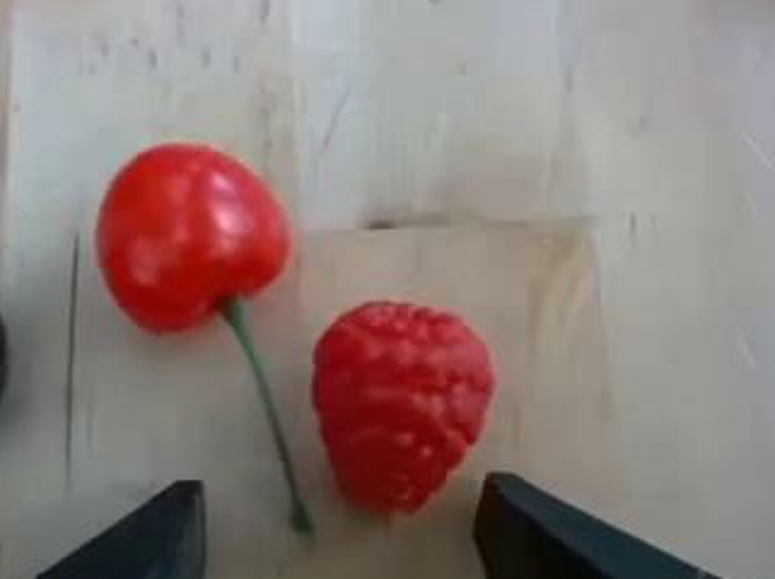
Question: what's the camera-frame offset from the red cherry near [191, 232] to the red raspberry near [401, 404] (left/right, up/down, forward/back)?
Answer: 1.0 inches to the right, 0.9 inches down, 0.3 inches back

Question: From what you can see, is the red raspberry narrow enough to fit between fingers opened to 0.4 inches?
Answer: no

